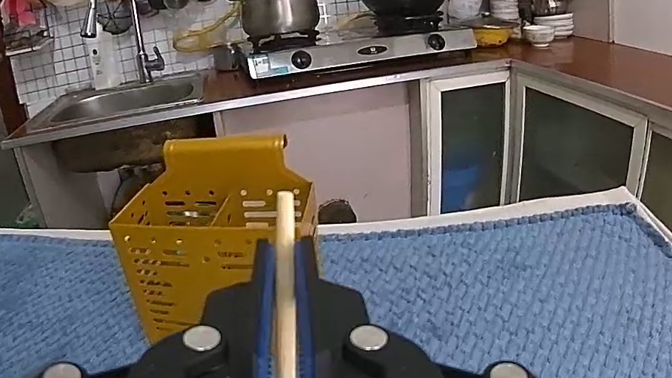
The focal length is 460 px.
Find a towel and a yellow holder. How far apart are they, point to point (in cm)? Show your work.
Towel: pixel (539, 312), depth ~ 33.7 cm
Yellow holder: pixel (177, 260), depth ~ 32.7 cm
Gap in the image plane ~ 31.6 cm
Depth gap = 33.7 - 32.7 = 1.0 cm
Straight-line distance = sqrt(gap in the image plane**2 + depth gap**2) = sqrt(31.6**2 + 1.0**2) = 31.6 cm
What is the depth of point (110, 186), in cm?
179.4
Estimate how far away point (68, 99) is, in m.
1.518
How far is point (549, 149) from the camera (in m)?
1.190
